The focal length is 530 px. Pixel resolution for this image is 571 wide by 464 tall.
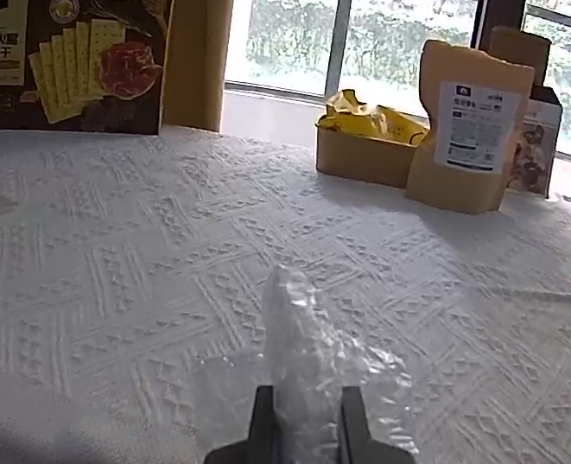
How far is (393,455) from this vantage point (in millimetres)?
89

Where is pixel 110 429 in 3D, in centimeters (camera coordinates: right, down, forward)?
(-8.7, 9.6, 23.8)

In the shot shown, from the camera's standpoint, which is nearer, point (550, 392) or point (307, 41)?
point (550, 392)

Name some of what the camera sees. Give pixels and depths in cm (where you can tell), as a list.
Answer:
- yellow-filled box (366, 152): 62.9 cm
- crumpled clear plastic wrapper (306, 342)
- kraft pouch (470, 139): 56.2 cm
- cracker box (60, 57): 63.8 cm

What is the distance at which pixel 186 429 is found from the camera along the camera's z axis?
0.247m

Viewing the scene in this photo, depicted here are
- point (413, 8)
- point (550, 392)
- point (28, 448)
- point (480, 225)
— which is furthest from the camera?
point (413, 8)

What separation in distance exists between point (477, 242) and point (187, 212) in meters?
0.285

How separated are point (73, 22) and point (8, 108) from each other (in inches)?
5.93

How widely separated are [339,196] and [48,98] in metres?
0.416

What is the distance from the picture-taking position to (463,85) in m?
0.550

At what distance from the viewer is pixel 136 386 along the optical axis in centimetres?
26.9

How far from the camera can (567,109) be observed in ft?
7.170

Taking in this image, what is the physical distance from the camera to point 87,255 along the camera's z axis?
0.389 m

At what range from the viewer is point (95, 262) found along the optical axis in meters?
0.382

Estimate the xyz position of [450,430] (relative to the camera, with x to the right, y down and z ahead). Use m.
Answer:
(0.090, 0.108, 0.265)

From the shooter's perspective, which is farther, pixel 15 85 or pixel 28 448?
pixel 15 85

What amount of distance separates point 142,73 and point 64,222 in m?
0.312

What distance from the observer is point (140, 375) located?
0.279 metres
